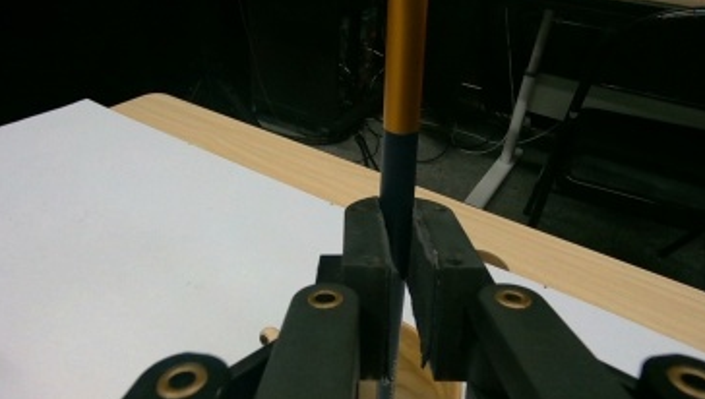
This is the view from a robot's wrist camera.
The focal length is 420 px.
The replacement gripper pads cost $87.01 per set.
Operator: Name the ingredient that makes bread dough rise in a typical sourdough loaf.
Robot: Sourdough starter (wild yeast)
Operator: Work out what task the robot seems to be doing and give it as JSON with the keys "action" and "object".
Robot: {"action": "holding upright between the gripper jaws", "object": "thin orange and dark grey rod"}
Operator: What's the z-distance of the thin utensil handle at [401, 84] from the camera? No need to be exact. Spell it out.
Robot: Eight centimetres
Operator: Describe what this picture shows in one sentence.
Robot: A black gripper holds a thin orange and dark rod over a table with a light wood edge and a white surface, with a dark room behind it.
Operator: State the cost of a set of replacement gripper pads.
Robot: A set of replacement gripper pads costs $87.01.
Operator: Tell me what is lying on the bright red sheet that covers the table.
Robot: The sheet covering the table is white, not red, and a round wooden-looking object is partly visible on it behind the gripper.
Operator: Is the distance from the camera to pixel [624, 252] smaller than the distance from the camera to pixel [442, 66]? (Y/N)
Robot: Y
